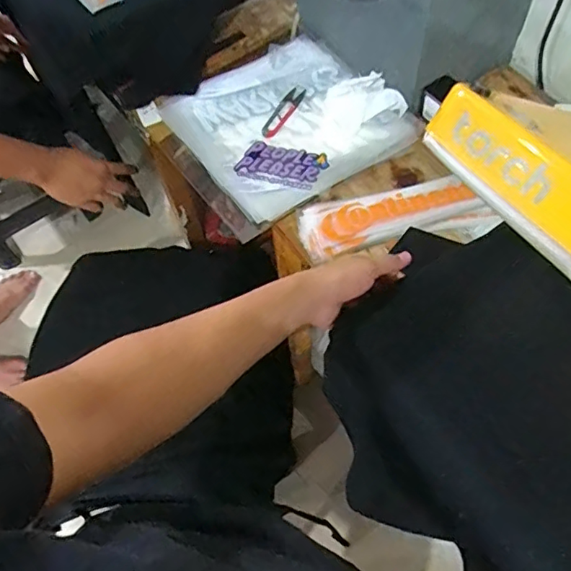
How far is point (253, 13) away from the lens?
1.005 metres

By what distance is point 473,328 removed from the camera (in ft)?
2.153

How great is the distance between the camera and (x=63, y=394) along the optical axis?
354 mm

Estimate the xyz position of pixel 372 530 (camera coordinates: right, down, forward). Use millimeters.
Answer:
(204, 576, 1265)

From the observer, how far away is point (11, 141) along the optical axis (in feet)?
2.709

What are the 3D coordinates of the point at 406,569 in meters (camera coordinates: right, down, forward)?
(0.273, 0.638, 1.211)

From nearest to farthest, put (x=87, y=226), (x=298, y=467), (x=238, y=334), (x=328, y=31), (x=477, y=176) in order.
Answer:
(x=477, y=176)
(x=238, y=334)
(x=328, y=31)
(x=298, y=467)
(x=87, y=226)

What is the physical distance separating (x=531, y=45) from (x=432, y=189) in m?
0.322

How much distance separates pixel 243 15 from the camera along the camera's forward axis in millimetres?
1007

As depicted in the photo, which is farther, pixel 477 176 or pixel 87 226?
pixel 87 226

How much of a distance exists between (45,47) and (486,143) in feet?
4.559

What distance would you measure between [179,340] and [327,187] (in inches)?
17.51

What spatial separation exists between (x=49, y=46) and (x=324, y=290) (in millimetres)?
1234

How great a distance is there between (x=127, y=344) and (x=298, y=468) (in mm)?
1049

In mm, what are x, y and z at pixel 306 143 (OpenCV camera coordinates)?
(32, -219, 834)

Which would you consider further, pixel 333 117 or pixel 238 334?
pixel 333 117

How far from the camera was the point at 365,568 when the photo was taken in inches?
49.61

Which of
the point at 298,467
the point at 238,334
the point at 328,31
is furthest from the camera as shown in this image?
the point at 298,467

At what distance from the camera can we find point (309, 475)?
4.414ft

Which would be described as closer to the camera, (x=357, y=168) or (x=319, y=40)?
(x=357, y=168)

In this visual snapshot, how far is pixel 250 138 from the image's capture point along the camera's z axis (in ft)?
2.780

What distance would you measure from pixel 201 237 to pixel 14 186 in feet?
2.251

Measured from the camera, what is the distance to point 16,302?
1.644m
